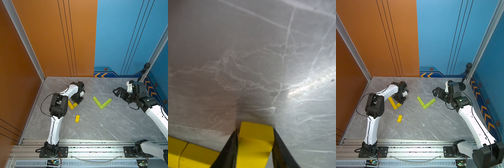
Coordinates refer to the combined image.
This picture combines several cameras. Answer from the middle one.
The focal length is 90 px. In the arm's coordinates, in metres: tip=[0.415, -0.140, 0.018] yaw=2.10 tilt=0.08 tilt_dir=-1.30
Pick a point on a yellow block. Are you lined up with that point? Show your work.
Yellow block: pixel (254, 145)
Spot straight below the gripper: (255, 136)
Error right in the picture ≈ 0.000 m
Error up in the picture ≈ 0.004 m
Picture right, in the arm's axes = (cos(yaw), sin(yaw)) = (cos(2.10), sin(2.10)) = (-0.505, 0.863)
Picture up, in the arm's axes = (-sin(yaw), cos(yaw)) = (-0.863, -0.505)
Move = error right * picture right + error up * picture up = 0.000 * (-0.505, 0.863) + 0.004 * (-0.863, -0.505) = (-0.003, -0.002) m
Target = tip + move = (0.415, -0.140) + (-0.003, -0.002) = (0.412, -0.142) m
Distance to move = sqrt((-0.003)^2 + (-0.002)^2) = 0.004 m
Lined up (within 0.02 m)? 0.004 < 0.02, so yes
